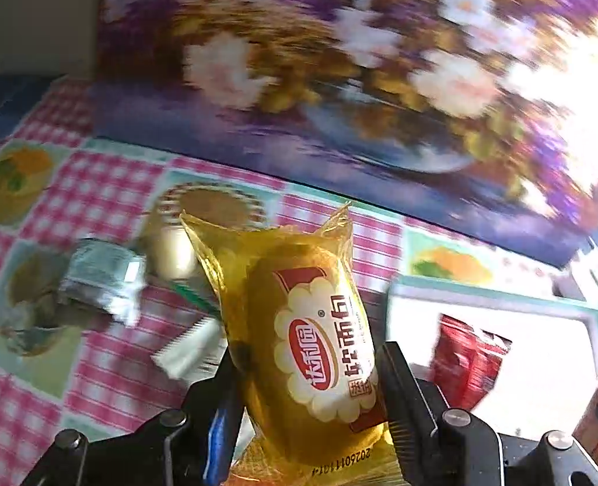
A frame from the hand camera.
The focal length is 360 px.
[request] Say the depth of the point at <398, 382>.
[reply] roughly 9.1 cm
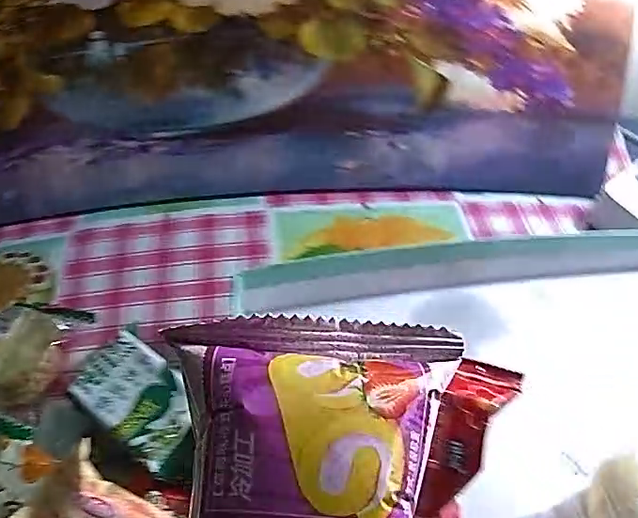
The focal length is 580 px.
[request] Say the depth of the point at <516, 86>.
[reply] roughly 33.9 cm
